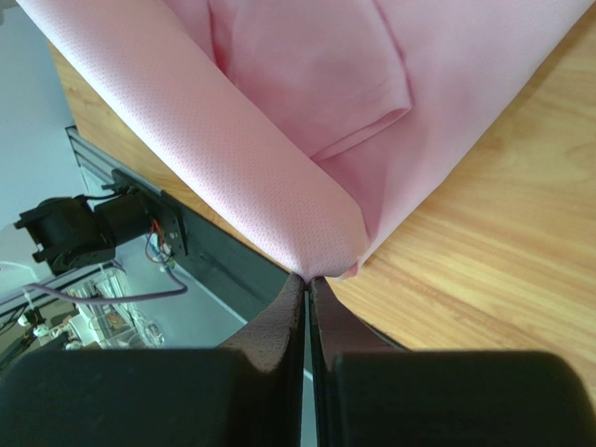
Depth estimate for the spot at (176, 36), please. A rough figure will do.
17 centimeters
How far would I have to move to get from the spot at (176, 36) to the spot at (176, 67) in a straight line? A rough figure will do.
2 centimeters
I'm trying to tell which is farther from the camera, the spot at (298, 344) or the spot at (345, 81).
the spot at (345, 81)
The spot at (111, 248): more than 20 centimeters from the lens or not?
yes
